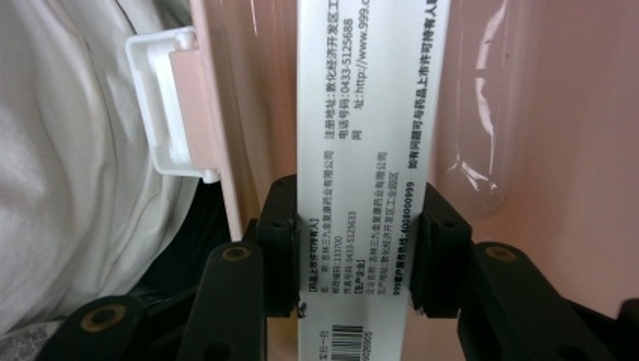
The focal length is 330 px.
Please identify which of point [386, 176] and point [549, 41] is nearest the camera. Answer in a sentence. Comparing point [386, 176] with point [549, 41], the nearer to the camera is point [386, 176].
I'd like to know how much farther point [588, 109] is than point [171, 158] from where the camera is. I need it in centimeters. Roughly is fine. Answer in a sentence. The distance from the camera to point [588, 109] exceeds that to point [171, 158] by 4 cm.
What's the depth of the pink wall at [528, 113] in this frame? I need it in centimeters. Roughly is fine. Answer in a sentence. The distance between the lens and the pink wall at [528, 113] is 20 cm.
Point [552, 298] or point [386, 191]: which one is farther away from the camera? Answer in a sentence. Depth comparison of point [552, 298] and point [386, 191]: the farther is point [386, 191].
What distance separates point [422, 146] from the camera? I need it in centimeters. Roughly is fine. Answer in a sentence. The distance between the lens and point [422, 146] is 7 cm.
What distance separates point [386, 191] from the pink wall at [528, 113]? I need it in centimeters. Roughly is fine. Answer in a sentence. The segment joining point [386, 191] and the pink wall at [528, 113] has a length of 18 cm.
